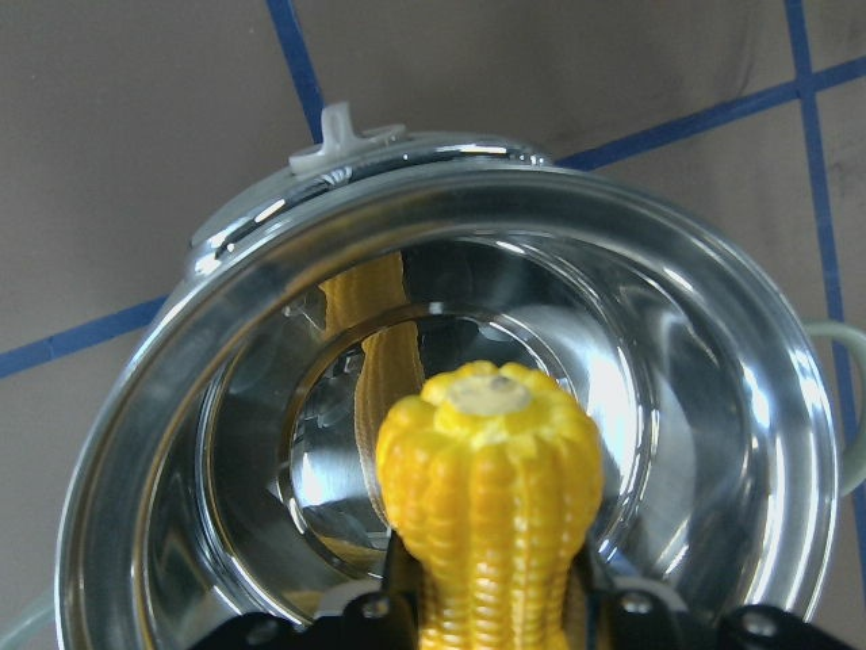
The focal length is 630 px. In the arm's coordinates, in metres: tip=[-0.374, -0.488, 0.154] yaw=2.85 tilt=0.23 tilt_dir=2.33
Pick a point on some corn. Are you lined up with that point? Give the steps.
Corn: at (489, 459)
Spot straight below the gripper: (485, 552)
Error right in the image ≈ -0.009 m
Error up in the image ≈ 0.040 m
Image right, in the arm's axes = (cos(yaw), sin(yaw)) = (cos(2.85), sin(2.85)) = (-0.958, 0.287)
Image up, in the arm's axes = (-sin(yaw), cos(yaw)) = (-0.287, -0.958)
Move = error right · image right + error up · image up = -0.009 · (-0.958, 0.287) + 0.040 · (-0.287, -0.958) = (-0.003, -0.041) m
Target = tip + move = (-0.374, -0.488) + (-0.003, -0.041) = (-0.377, -0.529) m
Length of the move = √((-0.003)² + (-0.041)²) = 0.041 m
Lined up (within 0.02 m)? 0.041 ≥ 0.02, so no
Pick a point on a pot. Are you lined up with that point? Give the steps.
Pot: at (223, 497)
Spot straight below the gripper: (485, 552)
Error right in the image ≈ -0.076 m
Error up in the image ≈ -0.021 m (measured in the arm's xy plane; from this camera angle, the point appears above the landing spot)
Image right, in the arm's axes = (cos(yaw), sin(yaw)) = (cos(2.85), sin(2.85)) = (-0.958, 0.287)
Image up, in the arm's axes = (-sin(yaw), cos(yaw)) = (-0.287, -0.958)
Move = error right · image right + error up · image up = -0.076 · (-0.958, 0.287) + (-0.021) · (-0.287, -0.958) = (0.079, -0.002) m
Target = tip + move = (-0.374, -0.488) + (0.079, -0.002) = (-0.295, -0.490) m
Length of the move = √(0.079² + (-0.002)²) = 0.079 m
Lined up (within 0.02 m)? 0.079 ≥ 0.02, so no
